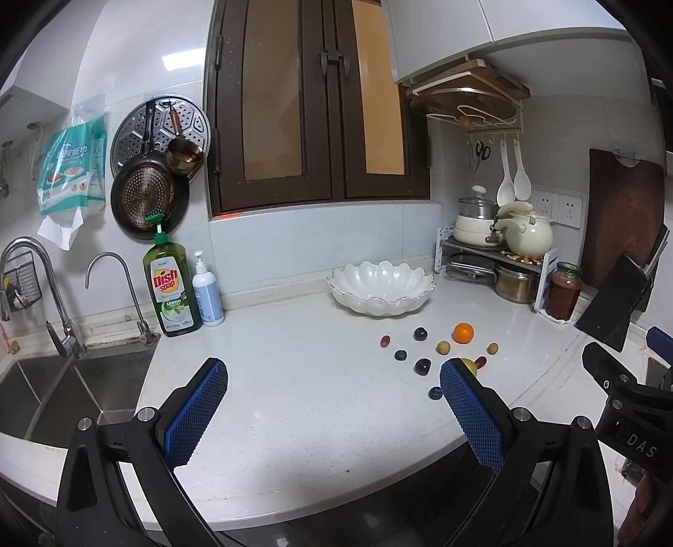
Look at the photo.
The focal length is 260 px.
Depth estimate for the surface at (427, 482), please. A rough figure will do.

27 cm

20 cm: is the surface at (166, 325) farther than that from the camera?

yes

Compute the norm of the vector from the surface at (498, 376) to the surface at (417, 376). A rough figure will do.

15 cm

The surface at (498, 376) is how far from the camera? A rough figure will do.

37 cm

